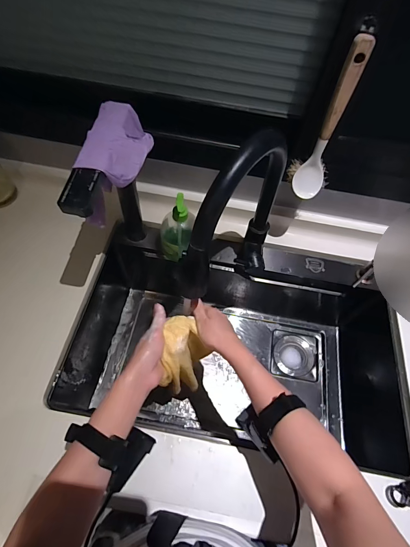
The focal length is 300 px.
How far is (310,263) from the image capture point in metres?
0.718

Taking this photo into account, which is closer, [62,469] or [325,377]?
[62,469]

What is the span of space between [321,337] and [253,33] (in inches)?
28.86

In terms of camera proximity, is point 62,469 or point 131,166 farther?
point 131,166

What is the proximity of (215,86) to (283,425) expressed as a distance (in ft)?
2.043

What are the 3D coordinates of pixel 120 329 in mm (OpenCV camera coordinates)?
(-230, 153, 817)

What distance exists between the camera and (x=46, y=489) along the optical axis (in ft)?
1.110

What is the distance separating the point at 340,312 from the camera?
884mm

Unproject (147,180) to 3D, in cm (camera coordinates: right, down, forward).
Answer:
(-13.9, -22.1, 71.7)

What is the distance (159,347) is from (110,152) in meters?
0.296

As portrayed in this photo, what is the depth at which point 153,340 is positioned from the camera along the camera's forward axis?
451 mm

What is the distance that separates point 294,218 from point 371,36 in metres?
0.365

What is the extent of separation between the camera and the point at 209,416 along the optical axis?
2.381 ft

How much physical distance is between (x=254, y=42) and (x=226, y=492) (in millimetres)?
765

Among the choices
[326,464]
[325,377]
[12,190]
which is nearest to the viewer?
[326,464]

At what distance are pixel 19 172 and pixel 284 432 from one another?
779 millimetres

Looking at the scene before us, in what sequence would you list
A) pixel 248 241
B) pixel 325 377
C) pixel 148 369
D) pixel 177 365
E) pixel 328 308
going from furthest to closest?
pixel 328 308 → pixel 325 377 → pixel 248 241 → pixel 177 365 → pixel 148 369

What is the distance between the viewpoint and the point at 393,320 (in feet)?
2.114

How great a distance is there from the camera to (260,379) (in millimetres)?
412

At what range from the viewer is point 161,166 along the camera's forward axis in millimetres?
717

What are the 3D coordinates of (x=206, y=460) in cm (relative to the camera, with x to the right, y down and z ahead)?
(0.3, 30.0, 48.3)

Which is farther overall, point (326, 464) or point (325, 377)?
point (325, 377)

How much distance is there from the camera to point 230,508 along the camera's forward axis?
18.01 inches
